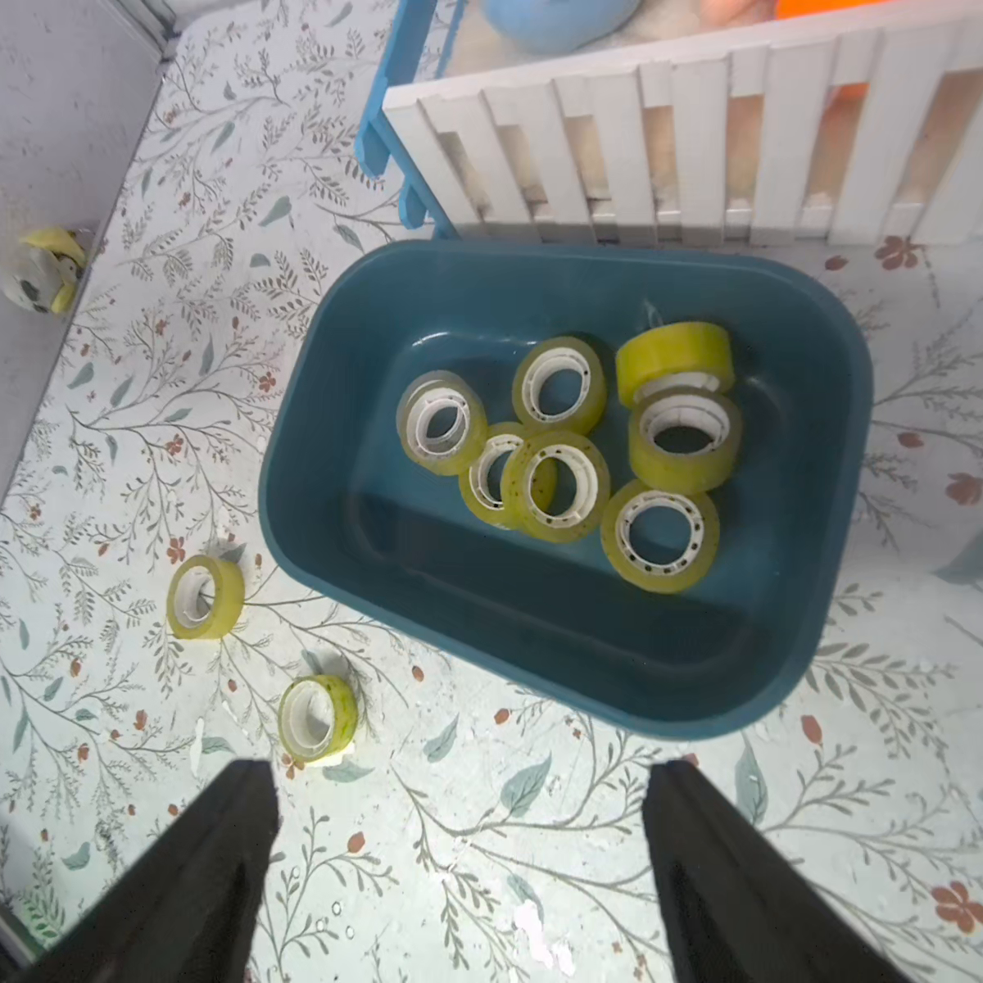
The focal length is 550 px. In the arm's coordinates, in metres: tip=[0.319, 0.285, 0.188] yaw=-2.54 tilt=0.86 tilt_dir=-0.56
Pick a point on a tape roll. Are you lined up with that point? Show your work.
Tape roll: at (680, 356)
Spot straight below the gripper: (625, 720)
Offset right in the image ~ 0.040 m
Offset up in the image ~ 0.133 m
Image right, in the arm's axes = (cos(yaw), sin(yaw)) = (cos(-2.54), sin(-2.54)) = (-0.824, -0.566)
Image up, in the arm's axes = (-sin(yaw), cos(yaw)) = (0.566, -0.824)
Move = offset right * image right + offset up * image up = 0.040 * (-0.824, -0.566) + 0.133 * (0.566, -0.824) = (0.042, -0.132) m
New position = tip + move = (0.319, 0.285) + (0.042, -0.132) = (0.361, 0.153) m
Length of the move = sqrt(0.042**2 + (-0.132)**2) = 0.139 m
Lined up (within 0.02 m)? 0.139 >= 0.02, so no
